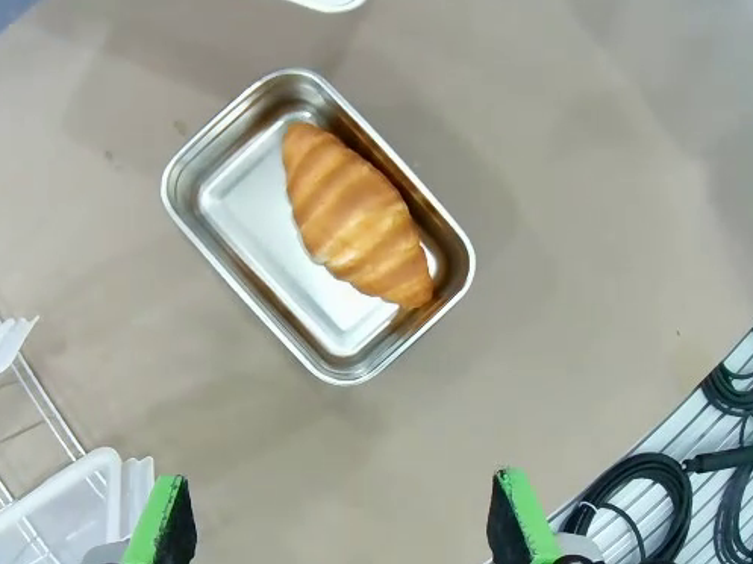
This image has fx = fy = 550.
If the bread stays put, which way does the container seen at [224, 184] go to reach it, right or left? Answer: Right.
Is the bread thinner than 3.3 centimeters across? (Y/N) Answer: N.
